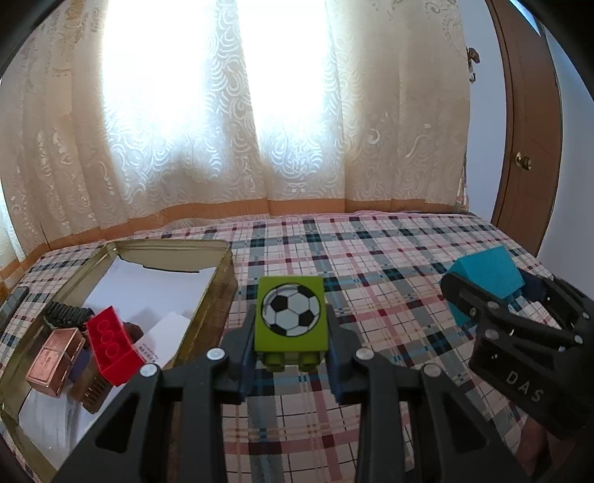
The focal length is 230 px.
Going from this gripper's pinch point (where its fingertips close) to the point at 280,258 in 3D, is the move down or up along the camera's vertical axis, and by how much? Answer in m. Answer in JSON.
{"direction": "up", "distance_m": 0.029}

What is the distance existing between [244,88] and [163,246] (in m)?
0.257

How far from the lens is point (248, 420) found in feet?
0.409

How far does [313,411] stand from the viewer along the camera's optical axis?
0.131 metres

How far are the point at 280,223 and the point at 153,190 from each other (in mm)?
249

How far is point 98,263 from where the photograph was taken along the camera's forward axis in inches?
8.74

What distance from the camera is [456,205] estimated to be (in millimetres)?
463

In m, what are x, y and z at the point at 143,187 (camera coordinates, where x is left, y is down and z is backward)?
(0.266, -0.122, -0.338)

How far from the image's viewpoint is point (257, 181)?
1.228 feet

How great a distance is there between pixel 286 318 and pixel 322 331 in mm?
17

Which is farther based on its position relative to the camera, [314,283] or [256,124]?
[256,124]

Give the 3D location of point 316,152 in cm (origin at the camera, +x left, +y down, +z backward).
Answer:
(-4.3, -16.9, -34.9)

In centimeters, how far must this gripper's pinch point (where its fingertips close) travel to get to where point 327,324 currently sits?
3.7

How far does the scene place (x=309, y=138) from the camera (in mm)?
334

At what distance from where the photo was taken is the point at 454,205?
45.9 cm

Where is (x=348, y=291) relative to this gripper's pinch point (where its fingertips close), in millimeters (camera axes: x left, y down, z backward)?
(-63, 6, -111)

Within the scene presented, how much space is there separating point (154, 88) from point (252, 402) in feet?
1.496

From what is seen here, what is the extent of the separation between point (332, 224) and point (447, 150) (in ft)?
1.048

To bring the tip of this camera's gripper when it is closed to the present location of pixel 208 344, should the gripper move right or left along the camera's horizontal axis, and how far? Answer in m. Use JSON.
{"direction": "left", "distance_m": 0.064}

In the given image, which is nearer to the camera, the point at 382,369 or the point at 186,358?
the point at 382,369

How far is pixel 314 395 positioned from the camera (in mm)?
143

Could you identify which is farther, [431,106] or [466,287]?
[431,106]

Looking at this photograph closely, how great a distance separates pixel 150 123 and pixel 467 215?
718 mm

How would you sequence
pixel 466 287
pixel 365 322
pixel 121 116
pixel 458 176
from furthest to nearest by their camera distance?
1. pixel 458 176
2. pixel 121 116
3. pixel 365 322
4. pixel 466 287

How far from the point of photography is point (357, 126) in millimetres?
339

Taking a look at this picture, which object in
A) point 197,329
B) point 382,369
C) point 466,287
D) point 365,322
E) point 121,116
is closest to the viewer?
point 382,369

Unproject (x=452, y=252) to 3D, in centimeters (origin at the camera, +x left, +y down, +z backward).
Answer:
(-26.4, -0.4, -30.2)
